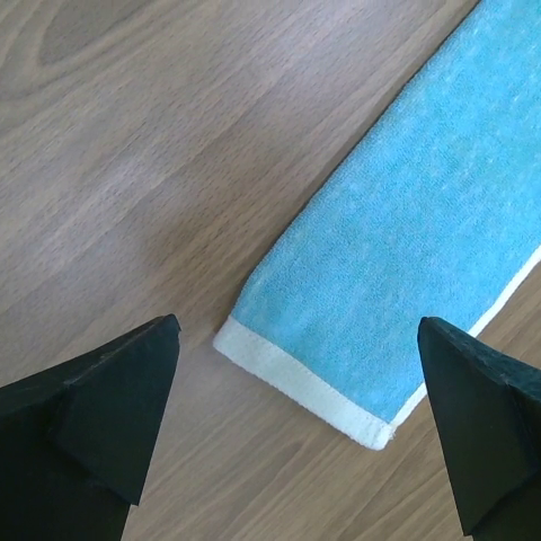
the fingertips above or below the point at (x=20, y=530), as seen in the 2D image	above
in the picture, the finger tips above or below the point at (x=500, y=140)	below
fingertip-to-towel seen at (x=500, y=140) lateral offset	102 mm right
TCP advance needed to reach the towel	116 mm
